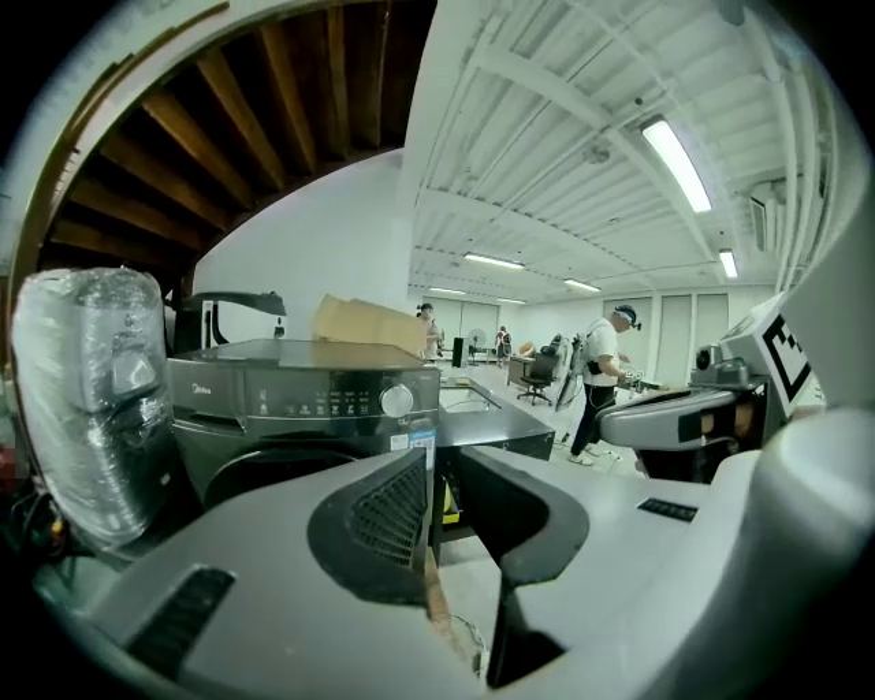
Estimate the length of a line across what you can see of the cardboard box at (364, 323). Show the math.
Real size ≈ 55.7 cm
Edges: (314, 315), (424, 334)
Size in the image = √((424 − 314)² + (334 − 315)²) = 112 px
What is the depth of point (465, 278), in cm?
512.3
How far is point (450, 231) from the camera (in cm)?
320.3
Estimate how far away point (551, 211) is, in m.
2.204
